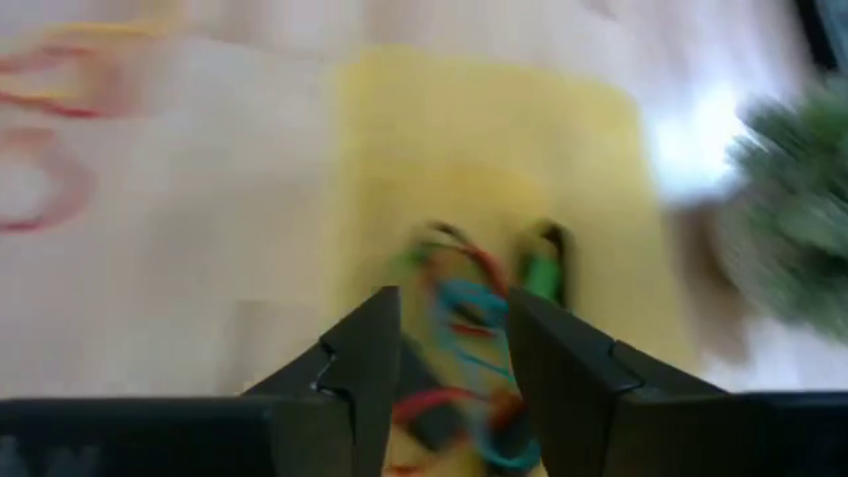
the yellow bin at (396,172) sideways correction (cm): left: 2.3
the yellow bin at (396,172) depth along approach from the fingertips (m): 0.119
